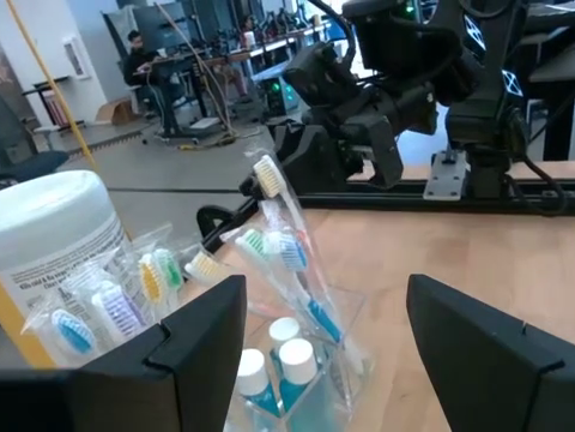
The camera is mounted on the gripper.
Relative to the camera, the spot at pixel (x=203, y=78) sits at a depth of four hundred seventy-six centimetres.
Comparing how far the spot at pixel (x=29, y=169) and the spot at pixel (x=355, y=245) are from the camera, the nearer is the spot at pixel (x=355, y=245).
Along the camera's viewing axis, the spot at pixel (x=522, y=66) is eighty-three centimetres out.
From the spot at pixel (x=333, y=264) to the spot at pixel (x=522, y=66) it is sixty-eight centimetres.
